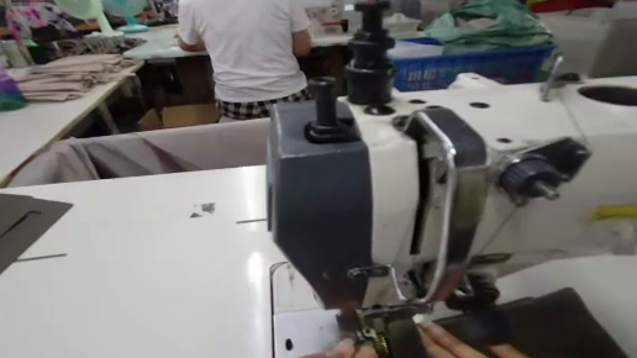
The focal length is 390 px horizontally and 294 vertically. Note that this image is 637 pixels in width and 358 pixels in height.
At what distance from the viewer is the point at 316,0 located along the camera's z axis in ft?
5.334

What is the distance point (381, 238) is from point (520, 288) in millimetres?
225

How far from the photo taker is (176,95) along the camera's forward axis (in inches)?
78.84

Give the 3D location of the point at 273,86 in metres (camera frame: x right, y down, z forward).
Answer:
(-0.159, -0.444, 1.373)

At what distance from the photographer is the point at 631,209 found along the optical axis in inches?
5.66

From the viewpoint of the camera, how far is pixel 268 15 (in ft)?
3.944

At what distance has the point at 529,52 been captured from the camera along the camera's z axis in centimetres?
135.5

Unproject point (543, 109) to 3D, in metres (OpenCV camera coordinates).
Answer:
(0.083, -0.034, 0.141)

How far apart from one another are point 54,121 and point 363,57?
1.086 metres

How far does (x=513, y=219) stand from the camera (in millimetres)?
143

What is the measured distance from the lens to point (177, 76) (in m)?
2.212

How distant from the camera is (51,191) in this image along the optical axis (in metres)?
0.496

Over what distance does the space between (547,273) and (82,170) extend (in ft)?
2.726

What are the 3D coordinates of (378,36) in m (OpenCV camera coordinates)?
(0.021, -0.067, 0.135)

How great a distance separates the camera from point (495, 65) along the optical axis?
1.434 meters
